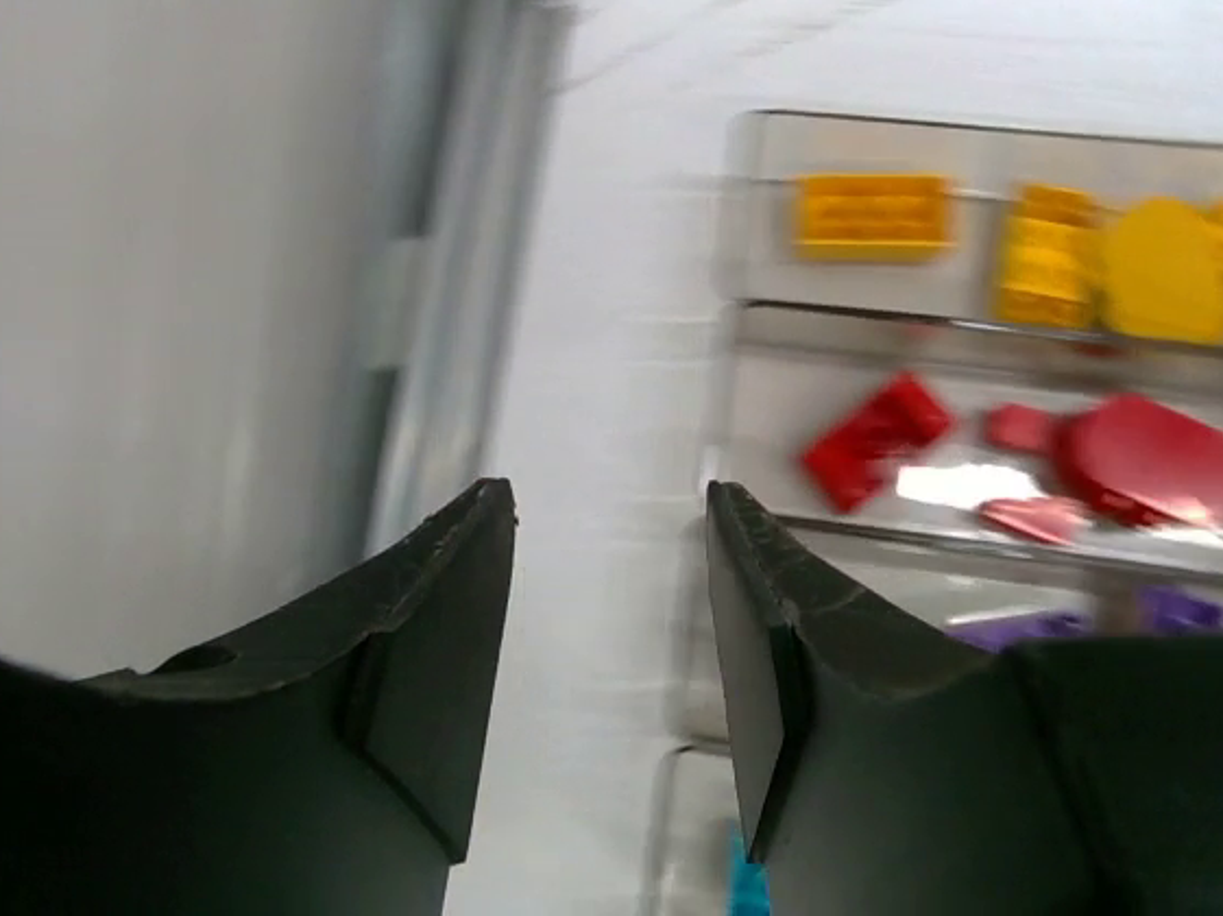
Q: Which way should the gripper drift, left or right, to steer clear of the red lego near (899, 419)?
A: left
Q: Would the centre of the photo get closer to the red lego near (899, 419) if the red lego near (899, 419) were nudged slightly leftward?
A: yes
